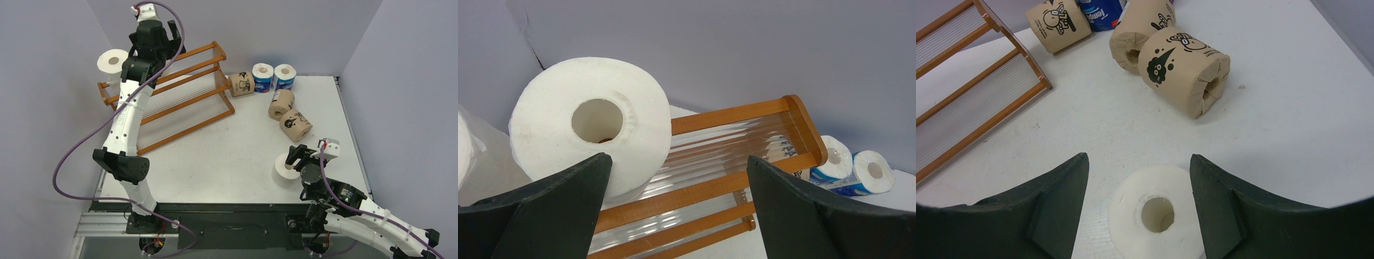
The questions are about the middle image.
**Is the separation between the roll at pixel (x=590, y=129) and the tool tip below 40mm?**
no

